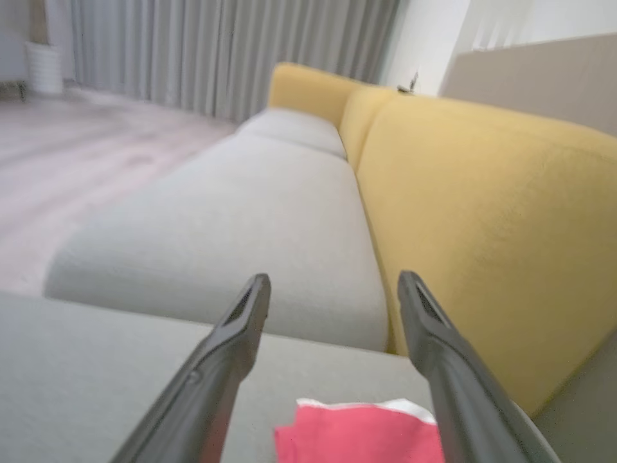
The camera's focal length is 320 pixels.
The camera sees the surface at [607, 271] at a depth of 39.9 cm.
The picture puts the surface at [577, 44] at a depth of 72.7 cm.
The distance between the lens and the surface at [218, 341] is 7.8 cm.
The estimated depth of the surface at [30, 229] from the camera is 106.2 cm.
When the surface at [322, 90] and the surface at [189, 184] are compared by distance to the camera, the closer is the surface at [189, 184].
The surface at [40, 313] appears at a camera distance of 32.7 cm.
Measured point to point, the surface at [30, 229] and the surface at [40, 313] are 97.0 cm apart.
The surface at [189, 184] and the surface at [577, 44] sit about 97.0 cm from each other.
